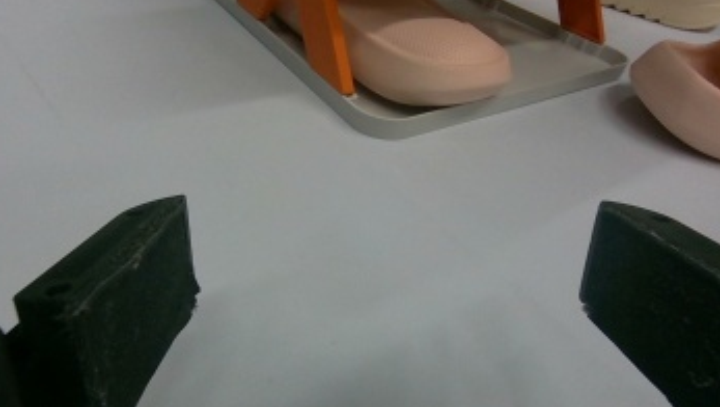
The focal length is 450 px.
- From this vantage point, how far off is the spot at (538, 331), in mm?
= 157
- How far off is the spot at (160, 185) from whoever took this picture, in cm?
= 18.5
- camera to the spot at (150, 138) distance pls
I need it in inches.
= 8.2
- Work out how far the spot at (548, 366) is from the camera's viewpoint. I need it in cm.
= 14.7
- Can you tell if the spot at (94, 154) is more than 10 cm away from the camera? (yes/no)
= Yes.
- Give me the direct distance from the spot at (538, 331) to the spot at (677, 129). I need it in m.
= 0.179
